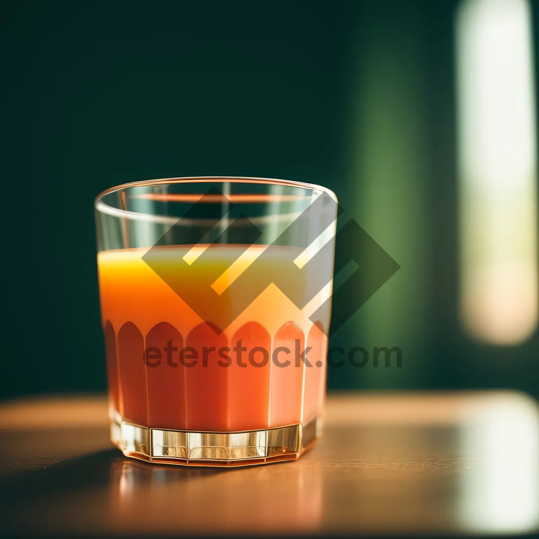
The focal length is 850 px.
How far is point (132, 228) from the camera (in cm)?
29.6
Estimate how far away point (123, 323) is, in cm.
30.4
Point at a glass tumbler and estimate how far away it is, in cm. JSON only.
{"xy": [216, 317], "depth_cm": 28.8}
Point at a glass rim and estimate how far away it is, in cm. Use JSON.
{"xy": [200, 180], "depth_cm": 28.6}
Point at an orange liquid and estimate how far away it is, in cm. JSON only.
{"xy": [207, 379], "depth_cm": 28.7}
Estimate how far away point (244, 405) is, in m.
0.287
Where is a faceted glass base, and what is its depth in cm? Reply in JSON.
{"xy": [214, 444], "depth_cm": 28.4}
